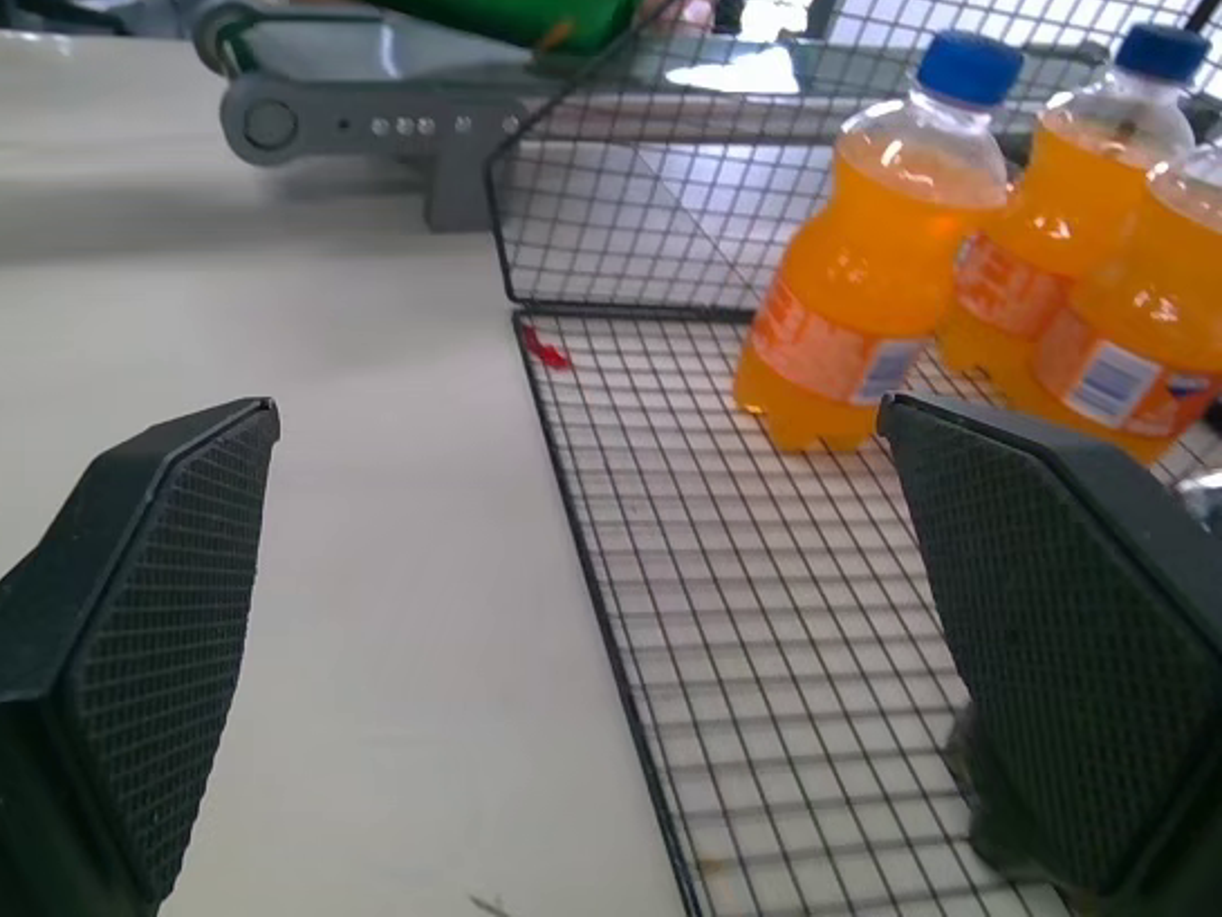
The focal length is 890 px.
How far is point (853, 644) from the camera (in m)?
0.279
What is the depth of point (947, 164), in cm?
28.0
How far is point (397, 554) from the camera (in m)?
0.277
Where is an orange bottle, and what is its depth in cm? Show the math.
Location: (859, 294)
Edges: (793, 449), (981, 39)
Size in pixels = sqrt((981 - 793)^2 + (449 - 39)^2) = 451 px
Actual size: about 15.5 cm
Distance = focal length * actual size / size in pixels = 890 * 15.5 / 451 = 30.6 cm
